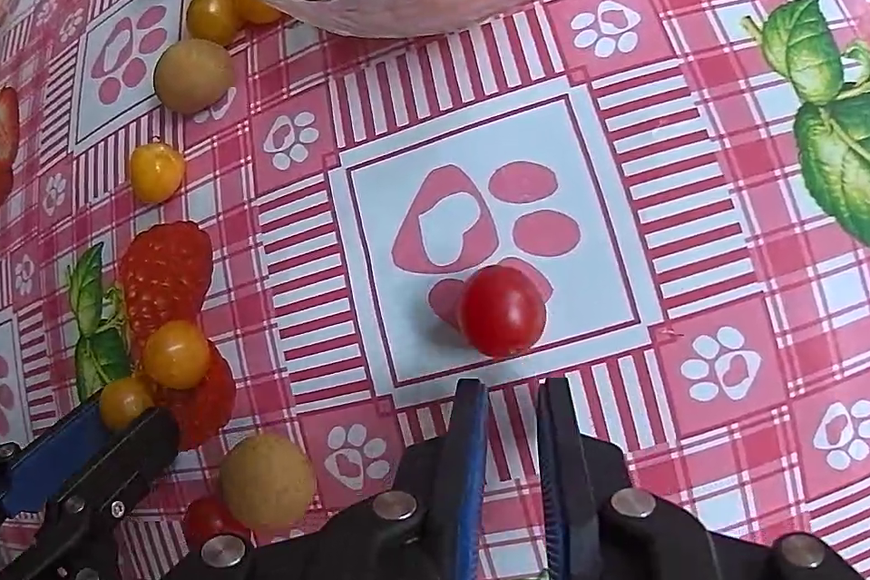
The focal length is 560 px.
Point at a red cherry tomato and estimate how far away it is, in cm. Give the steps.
Pixel: (502, 311)
Opposite edges: (501, 263), (501, 360)
Span in the image = 360 - 263 = 97 px
Physical span: about 2.3 cm
Distance from the camera = focal length * physical span / span in the image = 560 * 2.3 / 97 = 13.3 cm
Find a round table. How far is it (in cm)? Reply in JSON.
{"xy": [749, 92], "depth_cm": 13.6}
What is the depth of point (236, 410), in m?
0.151
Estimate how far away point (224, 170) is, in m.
0.164
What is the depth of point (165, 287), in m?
0.163
